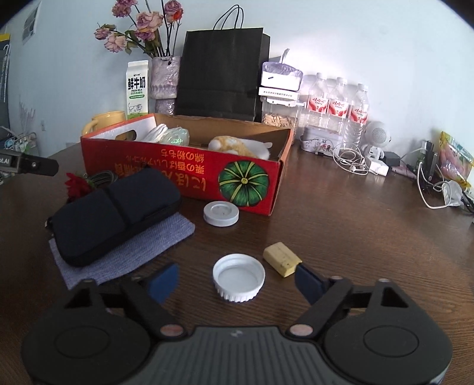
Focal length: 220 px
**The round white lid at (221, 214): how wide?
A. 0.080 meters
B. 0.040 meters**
B

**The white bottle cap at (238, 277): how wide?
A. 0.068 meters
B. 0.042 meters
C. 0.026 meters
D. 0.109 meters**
B

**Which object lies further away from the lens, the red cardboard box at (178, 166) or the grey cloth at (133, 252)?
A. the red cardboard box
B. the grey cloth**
A

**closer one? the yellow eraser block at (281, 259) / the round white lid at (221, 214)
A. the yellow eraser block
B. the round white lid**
A

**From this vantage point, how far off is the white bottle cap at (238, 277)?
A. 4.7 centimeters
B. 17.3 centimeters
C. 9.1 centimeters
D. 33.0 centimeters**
B

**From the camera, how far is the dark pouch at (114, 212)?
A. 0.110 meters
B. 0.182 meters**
B

